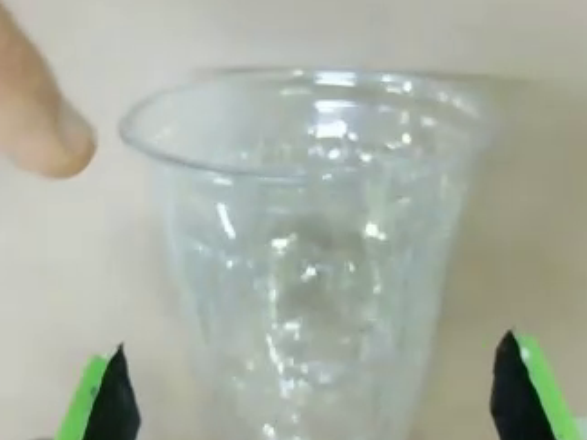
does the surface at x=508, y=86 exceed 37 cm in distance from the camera no
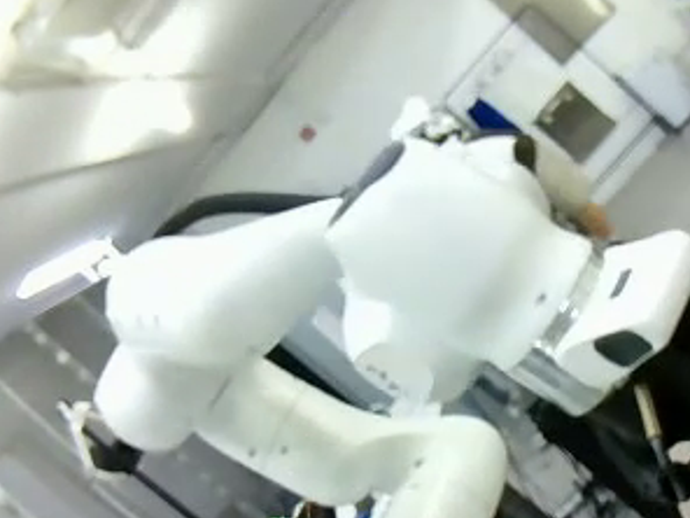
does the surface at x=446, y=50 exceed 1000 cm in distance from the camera no
